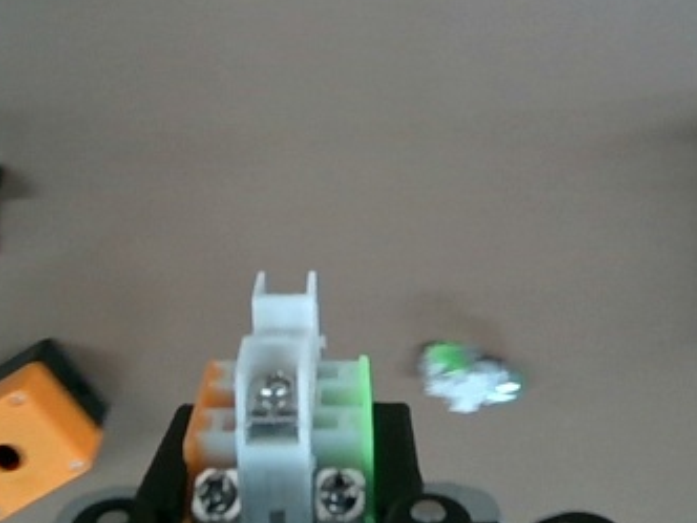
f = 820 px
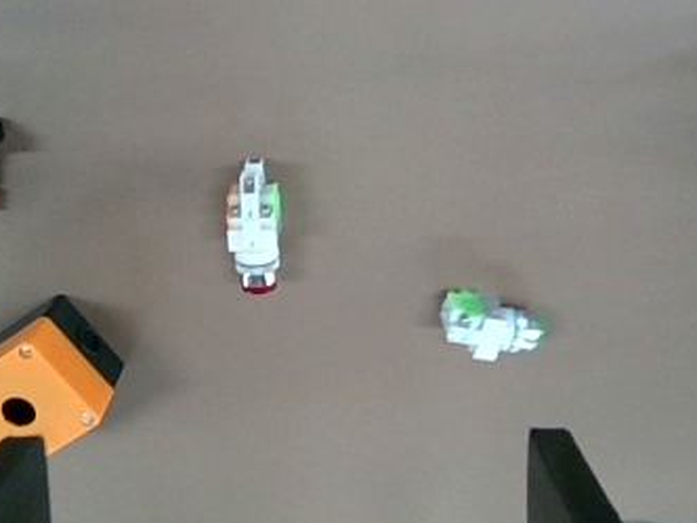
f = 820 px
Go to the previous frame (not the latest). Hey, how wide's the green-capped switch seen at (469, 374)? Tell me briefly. About 4.6 cm across.
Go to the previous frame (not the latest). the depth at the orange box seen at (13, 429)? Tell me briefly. Somewhere near 49.3 cm.
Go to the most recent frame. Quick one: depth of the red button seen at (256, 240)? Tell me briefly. 49.5 cm from the camera.
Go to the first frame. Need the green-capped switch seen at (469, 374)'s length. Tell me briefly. Roughly 6.8 cm.
